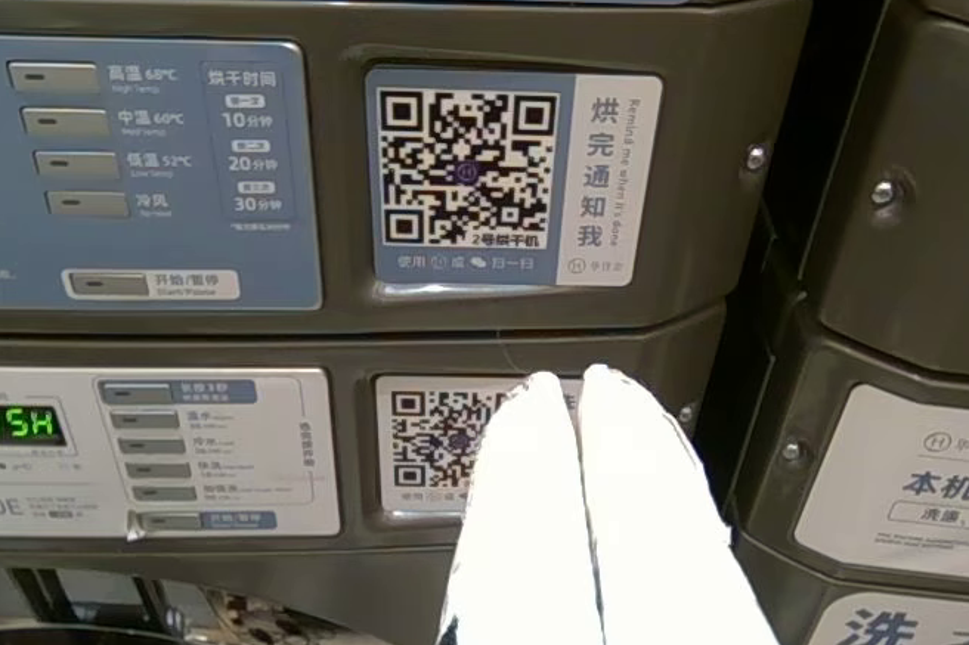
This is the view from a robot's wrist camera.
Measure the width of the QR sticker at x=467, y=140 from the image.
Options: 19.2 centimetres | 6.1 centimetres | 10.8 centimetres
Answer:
6.1 centimetres
